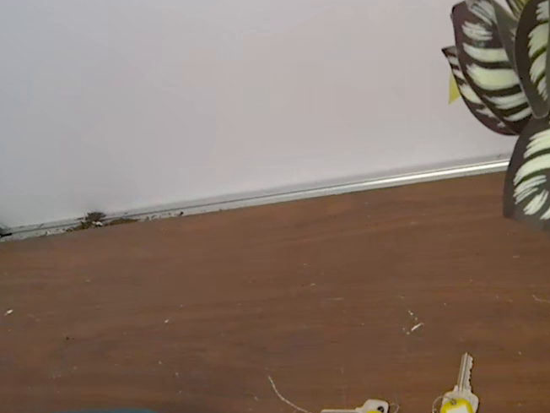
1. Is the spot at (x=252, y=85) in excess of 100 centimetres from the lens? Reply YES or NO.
NO
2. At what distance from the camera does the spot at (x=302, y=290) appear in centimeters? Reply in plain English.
The picture puts the spot at (x=302, y=290) at a depth of 56.3 centimetres.
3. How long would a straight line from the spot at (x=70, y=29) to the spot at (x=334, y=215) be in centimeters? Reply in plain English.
As the crow flies, the spot at (x=70, y=29) to the spot at (x=334, y=215) is 35.7 centimetres.
